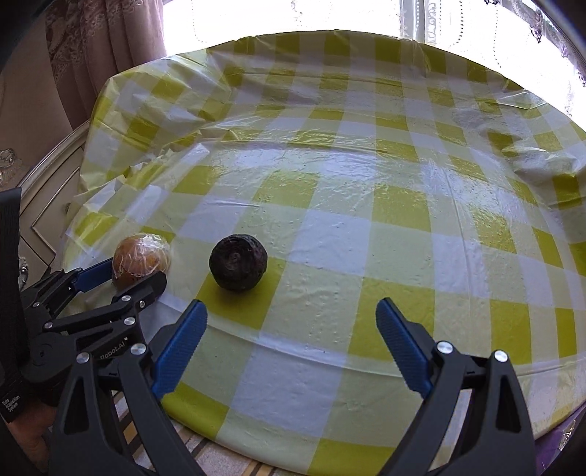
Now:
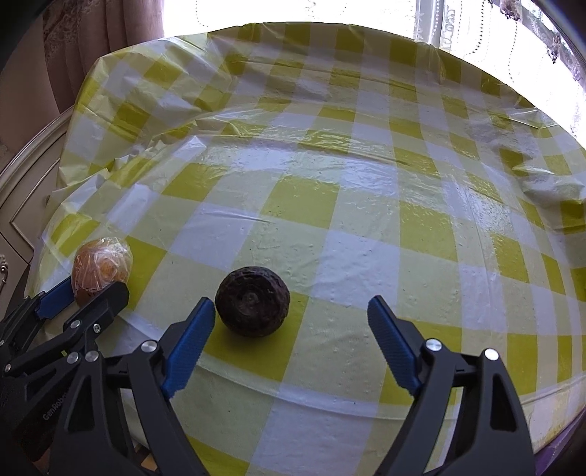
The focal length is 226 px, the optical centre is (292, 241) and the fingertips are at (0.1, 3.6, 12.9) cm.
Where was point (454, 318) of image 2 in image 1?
[426, 281]
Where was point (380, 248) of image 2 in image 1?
[353, 222]
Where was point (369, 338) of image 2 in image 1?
[338, 295]
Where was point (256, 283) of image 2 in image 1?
[239, 245]
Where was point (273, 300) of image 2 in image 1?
[251, 256]
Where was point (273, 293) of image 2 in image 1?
[251, 251]
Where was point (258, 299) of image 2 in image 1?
[240, 257]
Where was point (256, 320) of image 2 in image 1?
[239, 273]
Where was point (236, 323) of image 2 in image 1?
[223, 278]
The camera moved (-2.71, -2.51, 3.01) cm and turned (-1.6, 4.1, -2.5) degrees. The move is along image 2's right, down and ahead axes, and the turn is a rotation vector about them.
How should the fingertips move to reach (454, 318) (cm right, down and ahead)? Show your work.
Same point in image 1: (426, 281)
Lens distortion: too large to triangulate
Estimated depth ≈ 12.2 cm
Right of the camera ≈ 11.4 cm
Down from the camera ≈ 5.5 cm
From the fingertips = (right, down, depth) - fingertips = (11.4, 5.5, 12.2) - (0.1, 3.6, 12.9) = (11.3, 1.9, -0.7) cm
Between the fingers? no
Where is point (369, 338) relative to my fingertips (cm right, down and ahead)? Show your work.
Same point in image 1: (338, 295)
Lens distortion: too large to triangulate
Estimated depth ≈ 12.1 cm
Right of the camera ≈ 4.7 cm
Down from the camera ≈ 5.8 cm
From the fingertips = (right, down, depth) - fingertips = (4.7, 5.8, 12.1) - (0.1, 3.6, 12.9) = (4.6, 2.2, -0.8) cm
Between the fingers? no
